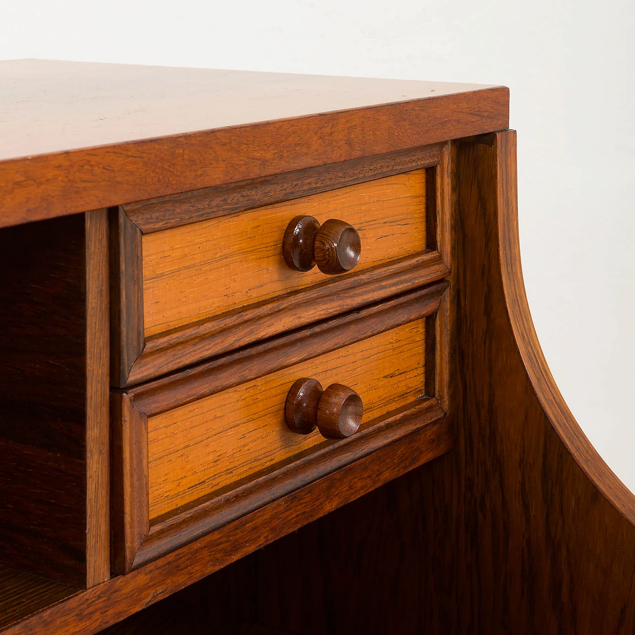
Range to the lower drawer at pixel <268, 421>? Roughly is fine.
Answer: The camera is 25 inches from the lower drawer at pixel <268, 421>.
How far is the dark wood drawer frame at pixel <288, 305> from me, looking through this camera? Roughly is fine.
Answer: Maybe 24 inches.
